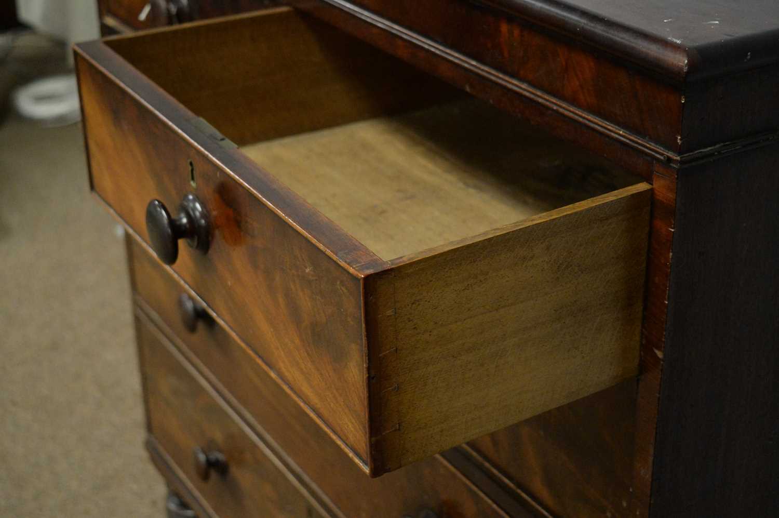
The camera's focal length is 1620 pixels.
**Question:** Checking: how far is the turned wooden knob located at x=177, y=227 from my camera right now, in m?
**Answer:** 1.553 m

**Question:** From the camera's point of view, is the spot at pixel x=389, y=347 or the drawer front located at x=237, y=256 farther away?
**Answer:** the drawer front located at x=237, y=256

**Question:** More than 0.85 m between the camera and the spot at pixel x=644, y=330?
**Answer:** yes

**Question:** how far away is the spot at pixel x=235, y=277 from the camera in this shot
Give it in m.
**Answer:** 1.517 m

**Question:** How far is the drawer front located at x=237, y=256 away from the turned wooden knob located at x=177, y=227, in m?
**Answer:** 0.087 m

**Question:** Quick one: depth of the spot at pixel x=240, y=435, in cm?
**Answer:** 212.7 cm

